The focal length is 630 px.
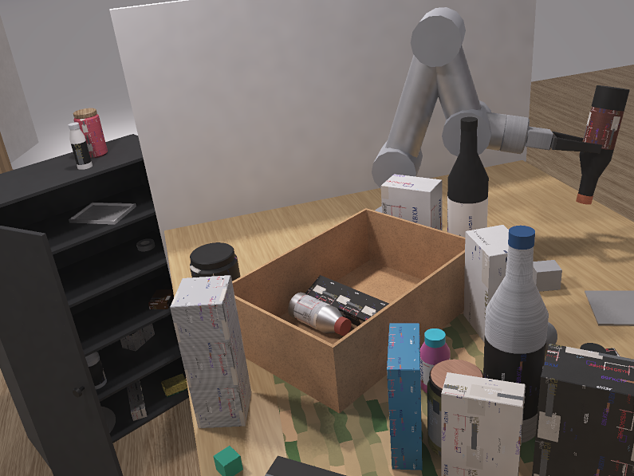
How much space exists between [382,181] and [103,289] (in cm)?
109.3

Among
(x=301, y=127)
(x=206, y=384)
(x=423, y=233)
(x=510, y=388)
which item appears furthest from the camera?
(x=301, y=127)

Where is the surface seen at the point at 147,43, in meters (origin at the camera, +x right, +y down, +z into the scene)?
(-0.367, -0.421, 1.367)

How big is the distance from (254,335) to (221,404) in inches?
5.60

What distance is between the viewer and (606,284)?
1.171 m

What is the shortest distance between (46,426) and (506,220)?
4.898 feet

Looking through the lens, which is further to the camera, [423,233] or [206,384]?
[423,233]

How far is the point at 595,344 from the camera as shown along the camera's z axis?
2.592 feet

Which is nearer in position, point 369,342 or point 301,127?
point 369,342

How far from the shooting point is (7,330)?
5.869 feet

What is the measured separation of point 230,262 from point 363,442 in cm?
42.6

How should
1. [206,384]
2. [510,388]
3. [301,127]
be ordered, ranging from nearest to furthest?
1. [510,388]
2. [206,384]
3. [301,127]

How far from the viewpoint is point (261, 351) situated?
3.356 feet

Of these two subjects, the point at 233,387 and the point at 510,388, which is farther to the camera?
the point at 233,387

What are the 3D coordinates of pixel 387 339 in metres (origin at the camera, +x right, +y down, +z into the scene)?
(0.108, 0.156, 0.973)

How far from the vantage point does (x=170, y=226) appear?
5.108 ft

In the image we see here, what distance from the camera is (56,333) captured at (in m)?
1.685

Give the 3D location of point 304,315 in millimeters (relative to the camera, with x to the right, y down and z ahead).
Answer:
(-22, 135, 1107)

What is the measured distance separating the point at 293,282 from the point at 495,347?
1.519 feet

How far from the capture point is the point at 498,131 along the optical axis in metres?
1.259

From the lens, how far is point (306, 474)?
2.576ft

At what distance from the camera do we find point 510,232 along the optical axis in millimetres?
746

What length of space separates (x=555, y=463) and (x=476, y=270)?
0.385 metres
